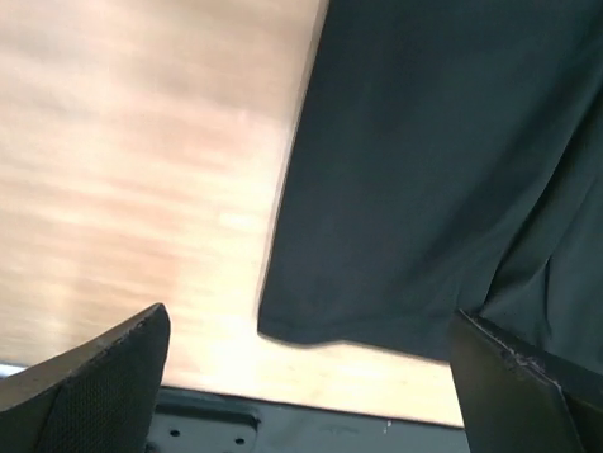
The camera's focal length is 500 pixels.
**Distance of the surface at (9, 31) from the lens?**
I'd say 0.200 m.

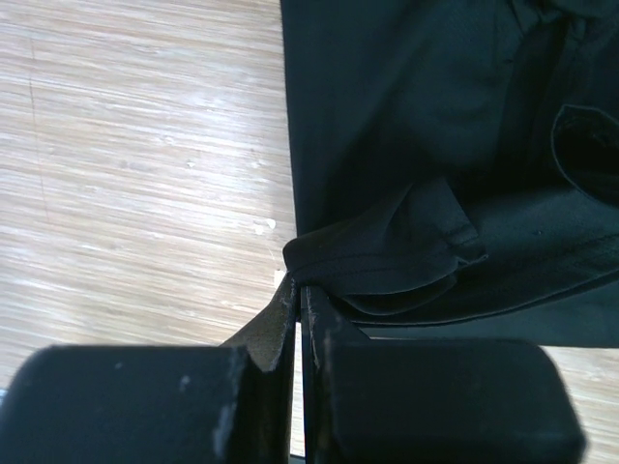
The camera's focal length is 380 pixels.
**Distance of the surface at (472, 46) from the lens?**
I'd say 0.174 m.

